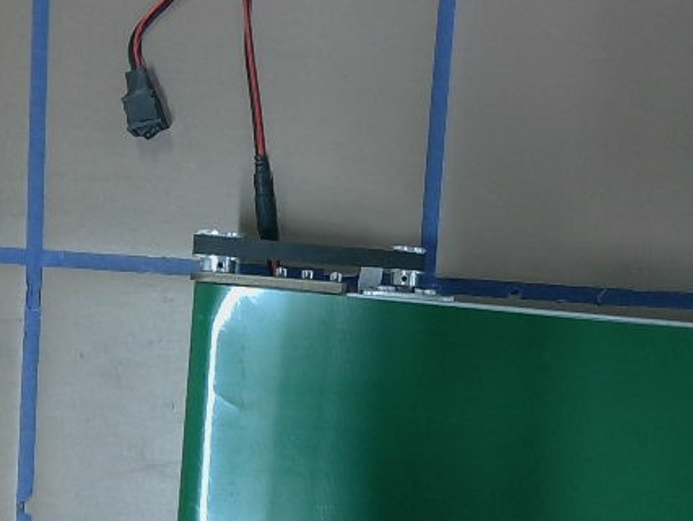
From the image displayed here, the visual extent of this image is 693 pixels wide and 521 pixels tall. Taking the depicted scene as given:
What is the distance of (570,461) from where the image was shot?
37.7 cm

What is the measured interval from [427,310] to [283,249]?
3.26 inches

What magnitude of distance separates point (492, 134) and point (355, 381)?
177 millimetres

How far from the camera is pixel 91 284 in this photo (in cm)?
47.1

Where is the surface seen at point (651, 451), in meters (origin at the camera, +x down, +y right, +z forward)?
(0.097, 0.155, 0.376)

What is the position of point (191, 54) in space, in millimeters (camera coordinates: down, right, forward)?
(-121, -92, 462)

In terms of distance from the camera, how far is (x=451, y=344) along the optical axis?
377 millimetres

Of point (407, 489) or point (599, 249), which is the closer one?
point (407, 489)

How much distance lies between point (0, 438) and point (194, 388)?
0.579 ft

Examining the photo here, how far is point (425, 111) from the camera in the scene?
1.502ft

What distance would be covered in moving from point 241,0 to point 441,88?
0.128 m

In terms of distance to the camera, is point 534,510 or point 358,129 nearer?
point 534,510

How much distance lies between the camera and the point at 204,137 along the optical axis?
1.523 feet

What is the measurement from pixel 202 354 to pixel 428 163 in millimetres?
178

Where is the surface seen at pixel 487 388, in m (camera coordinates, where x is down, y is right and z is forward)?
(0.064, 0.071, 0.378)

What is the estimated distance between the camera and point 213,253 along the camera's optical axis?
398 millimetres

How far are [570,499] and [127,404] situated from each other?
270 mm

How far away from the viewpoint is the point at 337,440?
381 millimetres

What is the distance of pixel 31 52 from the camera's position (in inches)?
18.30

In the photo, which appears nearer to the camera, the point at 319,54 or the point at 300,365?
the point at 300,365

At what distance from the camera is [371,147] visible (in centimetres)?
46.0
